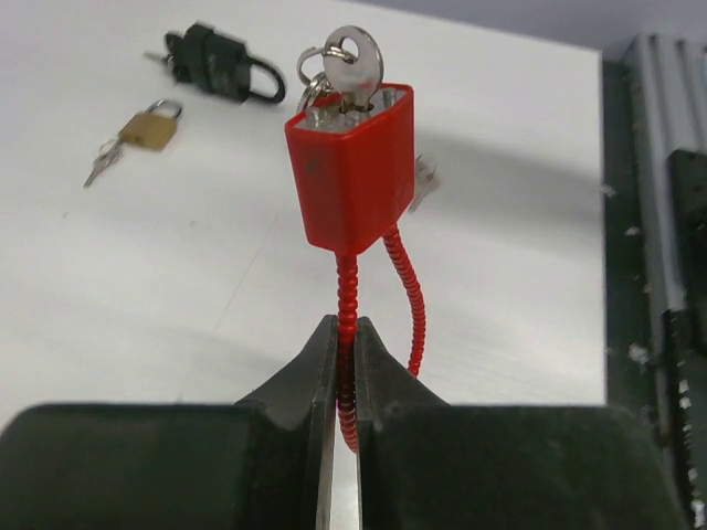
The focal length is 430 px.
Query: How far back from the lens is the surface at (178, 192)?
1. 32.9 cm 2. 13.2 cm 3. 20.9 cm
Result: 1. 32.9 cm
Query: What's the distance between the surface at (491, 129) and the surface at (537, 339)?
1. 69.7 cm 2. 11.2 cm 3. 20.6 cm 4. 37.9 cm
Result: 3. 20.6 cm
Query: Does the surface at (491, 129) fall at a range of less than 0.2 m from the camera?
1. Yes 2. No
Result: 2. No
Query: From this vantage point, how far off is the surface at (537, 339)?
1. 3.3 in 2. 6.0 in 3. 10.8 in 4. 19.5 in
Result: 3. 10.8 in
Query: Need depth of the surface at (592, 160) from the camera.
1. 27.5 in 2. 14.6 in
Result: 2. 14.6 in
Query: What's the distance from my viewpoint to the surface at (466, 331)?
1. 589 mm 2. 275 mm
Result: 2. 275 mm
